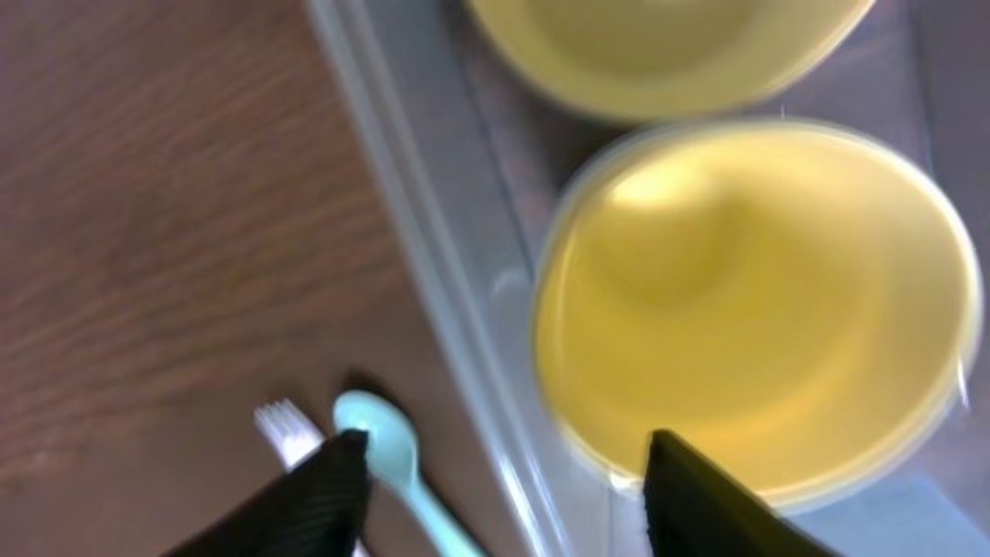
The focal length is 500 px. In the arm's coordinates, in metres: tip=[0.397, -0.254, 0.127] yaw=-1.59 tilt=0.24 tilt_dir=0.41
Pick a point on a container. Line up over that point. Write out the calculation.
Container: at (475, 147)
Going straight down, the gripper lands at: (528, 286)
Error right in the image ≈ -0.023 m
Error up in the image ≈ 0.059 m
Image right, in the arm's axes = (cos(yaw), sin(yaw)) = (cos(-1.59), sin(-1.59)) = (-0.019, -1.000)
Image up, in the arm's axes = (-sin(yaw), cos(yaw)) = (1.000, -0.019)
Move = error right × image right + error up × image up = -0.023 × (-0.019, -1.000) + 0.059 × (1.000, -0.019) = (0.059, 0.022) m
Target = tip + move = (0.397, -0.254) + (0.059, 0.022) = (0.456, -0.232) m
Distance to move = √(0.059² + 0.022²) = 0.063 m
Lined up to begin with (within 0.02 m)? 0.063 ≥ 0.02, so no
